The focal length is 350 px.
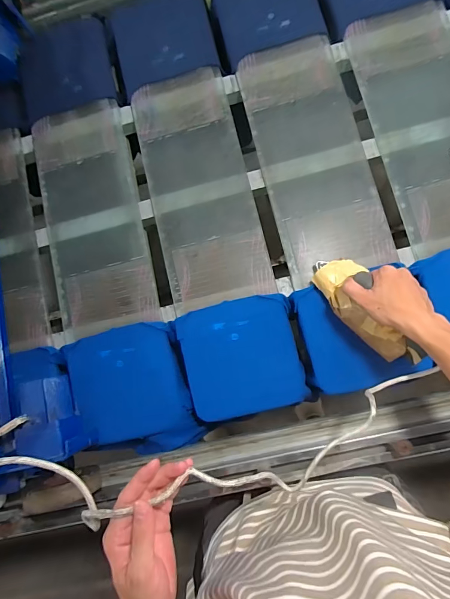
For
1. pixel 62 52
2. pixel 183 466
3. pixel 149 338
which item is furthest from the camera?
pixel 62 52

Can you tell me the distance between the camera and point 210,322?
2.170 feet

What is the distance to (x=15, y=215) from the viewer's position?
2.433 ft

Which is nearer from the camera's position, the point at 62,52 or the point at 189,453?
the point at 189,453

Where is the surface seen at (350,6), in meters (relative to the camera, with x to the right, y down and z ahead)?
(0.258, -0.599, 0.722)

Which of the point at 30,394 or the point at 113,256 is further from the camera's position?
the point at 113,256

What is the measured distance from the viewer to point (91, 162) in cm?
74.7

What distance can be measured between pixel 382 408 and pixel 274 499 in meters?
0.244

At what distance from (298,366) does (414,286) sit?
24.9 centimetres

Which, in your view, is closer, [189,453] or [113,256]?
[189,453]

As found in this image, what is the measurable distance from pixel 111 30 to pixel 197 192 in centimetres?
45.6

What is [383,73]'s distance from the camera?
2.234 ft

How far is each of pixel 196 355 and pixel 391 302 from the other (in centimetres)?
34.7

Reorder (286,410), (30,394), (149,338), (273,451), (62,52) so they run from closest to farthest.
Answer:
1. (30,394)
2. (273,451)
3. (149,338)
4. (62,52)
5. (286,410)

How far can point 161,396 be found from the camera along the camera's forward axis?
0.674 m

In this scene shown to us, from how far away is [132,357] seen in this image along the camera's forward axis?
2.253 ft

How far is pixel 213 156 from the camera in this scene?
709 mm

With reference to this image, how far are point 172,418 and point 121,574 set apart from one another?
1.144 ft

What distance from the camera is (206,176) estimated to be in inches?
27.70

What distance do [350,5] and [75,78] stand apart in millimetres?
605

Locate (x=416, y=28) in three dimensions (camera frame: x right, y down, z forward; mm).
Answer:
(385, -545, 708)

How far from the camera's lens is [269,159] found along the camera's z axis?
0.707 meters

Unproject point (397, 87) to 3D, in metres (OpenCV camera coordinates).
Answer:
(0.327, -0.402, 0.668)
